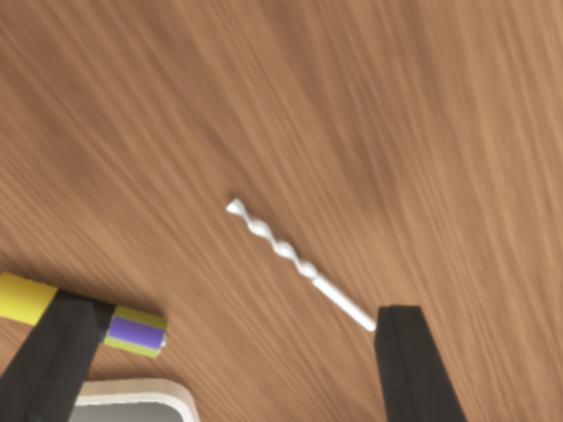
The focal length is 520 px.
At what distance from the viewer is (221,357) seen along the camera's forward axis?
155mm

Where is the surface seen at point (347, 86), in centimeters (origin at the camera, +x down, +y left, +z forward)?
(-2.6, -1.4, 10.6)

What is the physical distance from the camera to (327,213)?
4.90 inches

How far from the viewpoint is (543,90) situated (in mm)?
106

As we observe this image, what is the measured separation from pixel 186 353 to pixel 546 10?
0.125 metres

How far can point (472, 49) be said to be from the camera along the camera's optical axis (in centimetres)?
10.1

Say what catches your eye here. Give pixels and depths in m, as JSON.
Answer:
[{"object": "battery", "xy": [110, 315], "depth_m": 0.135}]

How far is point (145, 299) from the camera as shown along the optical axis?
141 millimetres

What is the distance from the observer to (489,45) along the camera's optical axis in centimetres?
10.1

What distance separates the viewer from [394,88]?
106mm

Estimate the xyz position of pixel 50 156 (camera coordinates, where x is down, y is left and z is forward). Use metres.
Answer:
(-0.012, 0.052, 0.116)

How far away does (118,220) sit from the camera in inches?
4.96
